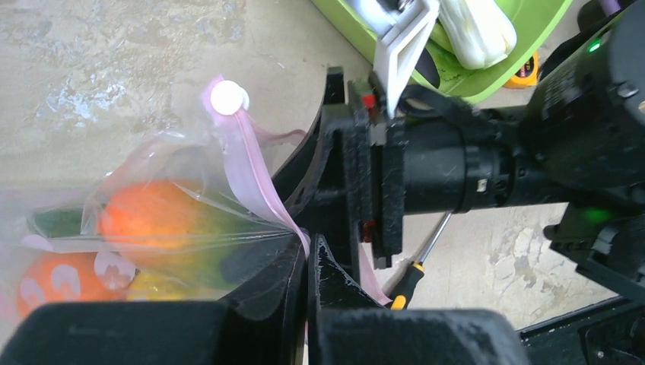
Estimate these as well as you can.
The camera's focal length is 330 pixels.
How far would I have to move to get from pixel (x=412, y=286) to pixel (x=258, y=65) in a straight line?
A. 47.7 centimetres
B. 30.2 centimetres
B.
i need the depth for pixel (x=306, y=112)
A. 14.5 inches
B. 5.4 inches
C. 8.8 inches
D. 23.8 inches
A.
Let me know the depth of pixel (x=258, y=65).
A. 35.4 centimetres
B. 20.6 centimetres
A.
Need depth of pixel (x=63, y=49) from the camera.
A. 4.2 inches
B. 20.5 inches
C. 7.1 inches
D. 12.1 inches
D.
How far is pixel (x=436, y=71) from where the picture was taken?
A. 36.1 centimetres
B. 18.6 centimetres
A.
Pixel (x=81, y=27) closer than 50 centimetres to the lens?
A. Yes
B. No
A.
